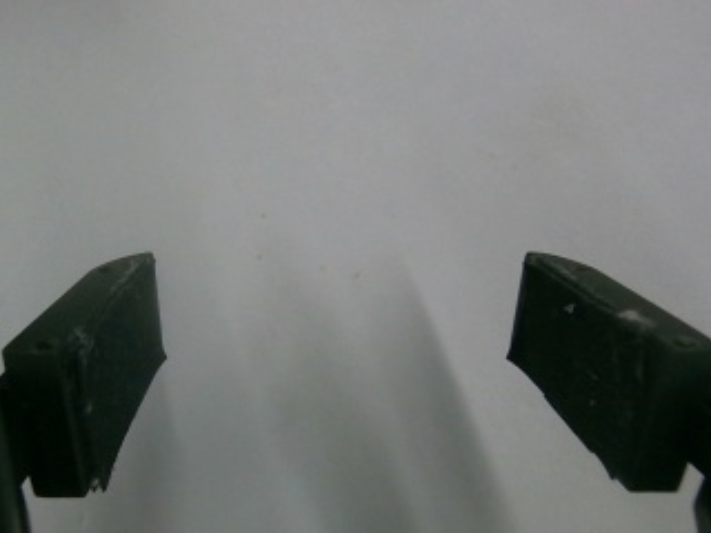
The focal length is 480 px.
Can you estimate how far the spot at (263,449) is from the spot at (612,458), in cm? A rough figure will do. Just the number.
8
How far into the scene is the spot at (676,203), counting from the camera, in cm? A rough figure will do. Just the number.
16
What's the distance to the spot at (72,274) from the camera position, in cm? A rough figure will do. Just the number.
14
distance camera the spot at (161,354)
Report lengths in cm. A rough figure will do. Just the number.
10
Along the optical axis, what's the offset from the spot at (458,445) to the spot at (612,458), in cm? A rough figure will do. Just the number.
-5
